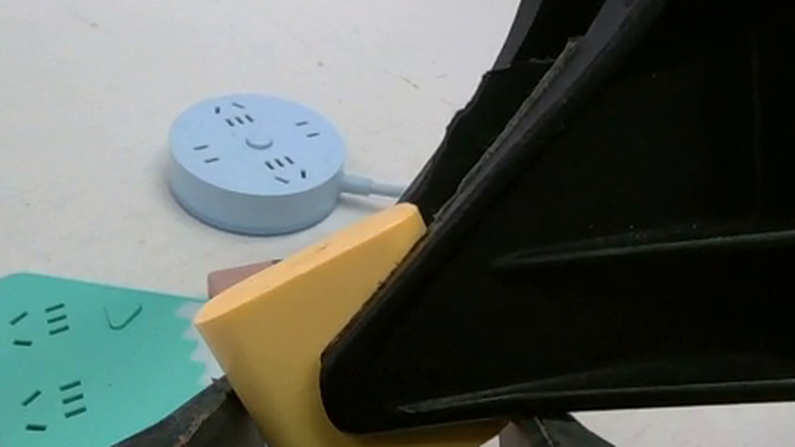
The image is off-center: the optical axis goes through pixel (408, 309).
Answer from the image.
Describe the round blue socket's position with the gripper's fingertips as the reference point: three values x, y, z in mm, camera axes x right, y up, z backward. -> -80, 100, -245
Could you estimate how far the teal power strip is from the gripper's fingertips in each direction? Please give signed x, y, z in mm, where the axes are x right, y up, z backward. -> -118, -3, -124
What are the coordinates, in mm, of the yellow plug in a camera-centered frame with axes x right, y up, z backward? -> -23, -3, -115
